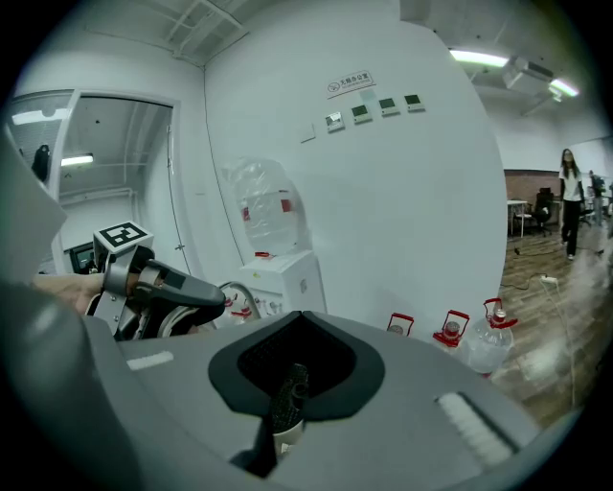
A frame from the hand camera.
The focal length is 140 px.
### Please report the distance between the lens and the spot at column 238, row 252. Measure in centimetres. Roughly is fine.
105

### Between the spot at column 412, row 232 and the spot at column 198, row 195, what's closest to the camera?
spot at column 412, row 232

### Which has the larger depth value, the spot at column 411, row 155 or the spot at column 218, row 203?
spot at column 218, row 203

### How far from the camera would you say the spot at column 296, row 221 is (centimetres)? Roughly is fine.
67

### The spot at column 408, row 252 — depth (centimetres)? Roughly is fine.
57

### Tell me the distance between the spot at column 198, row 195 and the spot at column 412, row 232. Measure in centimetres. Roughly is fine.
144

